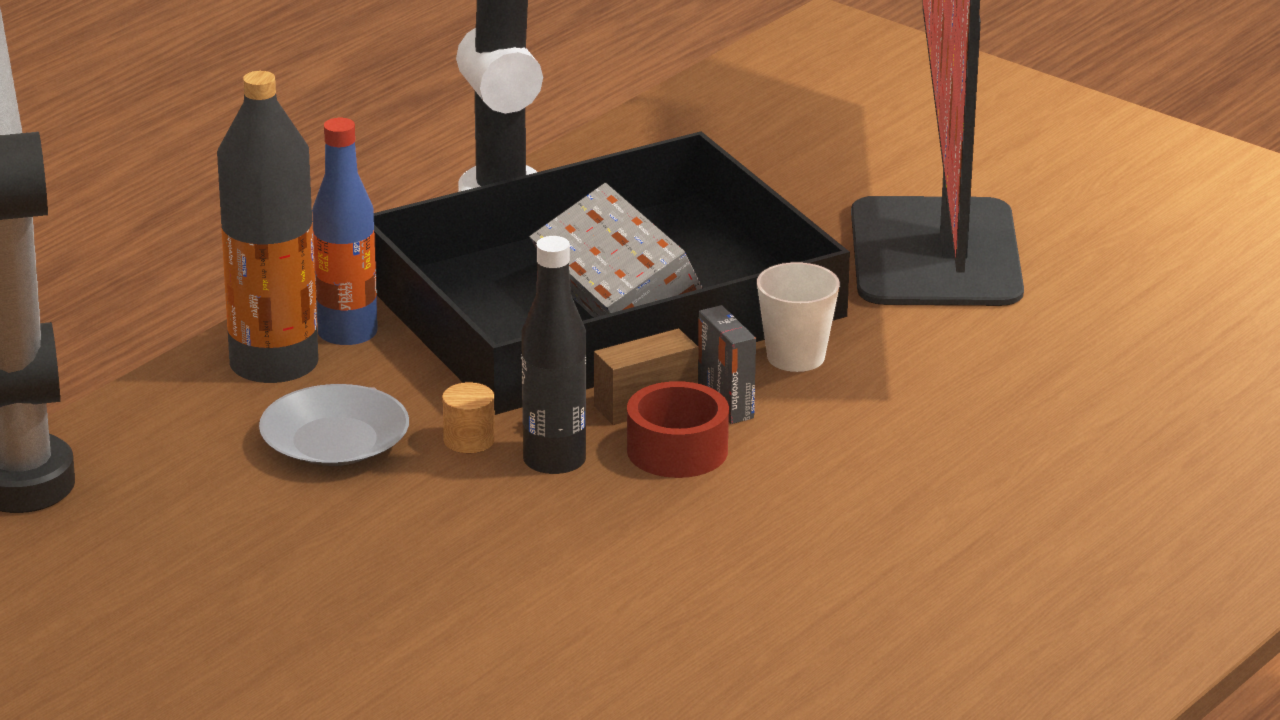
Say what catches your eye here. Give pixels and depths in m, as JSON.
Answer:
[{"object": "box", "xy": [618, 255], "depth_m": 3.706}]

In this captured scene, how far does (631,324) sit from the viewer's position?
3.627 metres

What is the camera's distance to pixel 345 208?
3635 mm

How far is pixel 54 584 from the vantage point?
10.961 ft

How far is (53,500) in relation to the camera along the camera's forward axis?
135.66 inches

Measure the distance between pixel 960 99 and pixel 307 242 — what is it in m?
0.643

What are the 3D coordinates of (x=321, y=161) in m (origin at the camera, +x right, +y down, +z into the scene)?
(-0.477, -0.297, 5.569)

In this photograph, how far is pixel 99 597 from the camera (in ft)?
10.904

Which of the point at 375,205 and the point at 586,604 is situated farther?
the point at 375,205

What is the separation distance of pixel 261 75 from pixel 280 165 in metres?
0.087

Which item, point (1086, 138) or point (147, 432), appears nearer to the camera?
point (147, 432)

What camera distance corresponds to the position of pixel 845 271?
12.247 ft

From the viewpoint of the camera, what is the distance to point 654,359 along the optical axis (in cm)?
356.7

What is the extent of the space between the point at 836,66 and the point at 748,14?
1777mm

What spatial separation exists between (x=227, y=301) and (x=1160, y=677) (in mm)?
1000

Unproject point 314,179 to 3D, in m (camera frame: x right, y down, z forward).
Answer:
(-0.483, -0.268, 5.519)

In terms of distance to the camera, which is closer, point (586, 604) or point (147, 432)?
point (586, 604)

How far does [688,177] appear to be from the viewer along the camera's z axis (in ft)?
12.998
